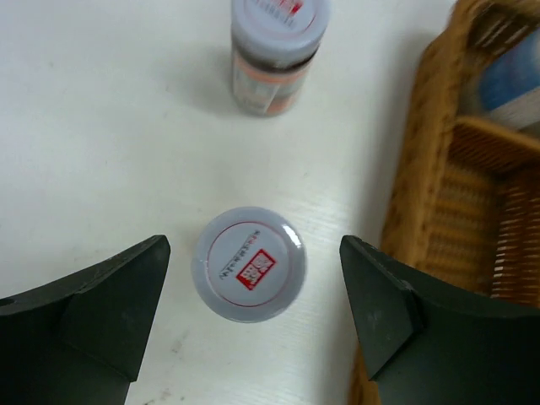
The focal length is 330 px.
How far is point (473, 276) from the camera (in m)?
0.27
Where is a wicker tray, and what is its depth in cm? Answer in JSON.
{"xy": [461, 224], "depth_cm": 28.0}
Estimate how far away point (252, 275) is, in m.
0.17
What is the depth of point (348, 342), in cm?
26.5
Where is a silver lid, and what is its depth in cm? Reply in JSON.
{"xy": [248, 266], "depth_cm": 17.3}
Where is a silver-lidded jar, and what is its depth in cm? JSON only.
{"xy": [276, 34], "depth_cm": 19.8}
